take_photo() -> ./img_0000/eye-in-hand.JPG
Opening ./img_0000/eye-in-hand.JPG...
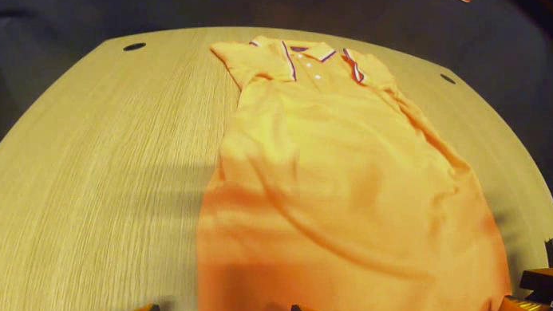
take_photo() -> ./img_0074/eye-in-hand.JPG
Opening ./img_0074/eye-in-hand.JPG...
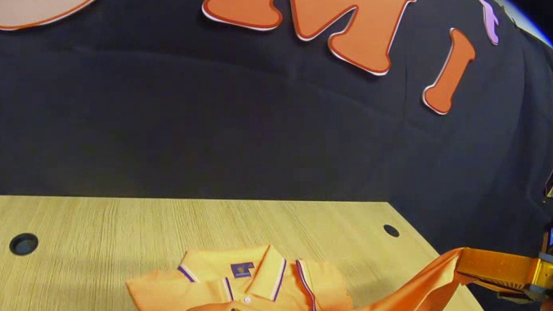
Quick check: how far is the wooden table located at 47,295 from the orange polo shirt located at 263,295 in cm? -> 32.8 cm
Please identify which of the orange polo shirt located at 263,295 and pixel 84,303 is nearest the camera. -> Pixel 84,303
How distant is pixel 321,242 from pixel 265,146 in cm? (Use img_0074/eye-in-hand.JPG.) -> 25.9 cm
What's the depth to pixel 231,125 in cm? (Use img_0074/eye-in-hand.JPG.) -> 45.3 cm
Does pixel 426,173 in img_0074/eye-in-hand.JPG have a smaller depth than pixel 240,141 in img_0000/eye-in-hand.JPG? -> No
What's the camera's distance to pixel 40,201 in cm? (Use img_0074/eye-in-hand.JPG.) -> 34.2 cm
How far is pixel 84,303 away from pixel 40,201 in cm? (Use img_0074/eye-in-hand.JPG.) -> 29.3 cm
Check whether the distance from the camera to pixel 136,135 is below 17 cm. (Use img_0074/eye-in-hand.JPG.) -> No
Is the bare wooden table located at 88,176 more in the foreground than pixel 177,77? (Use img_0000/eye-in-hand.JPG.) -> Yes
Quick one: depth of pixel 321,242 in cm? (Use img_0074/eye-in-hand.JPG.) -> 51.7 cm
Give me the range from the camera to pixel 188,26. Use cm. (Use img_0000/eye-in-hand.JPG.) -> 61.1 cm
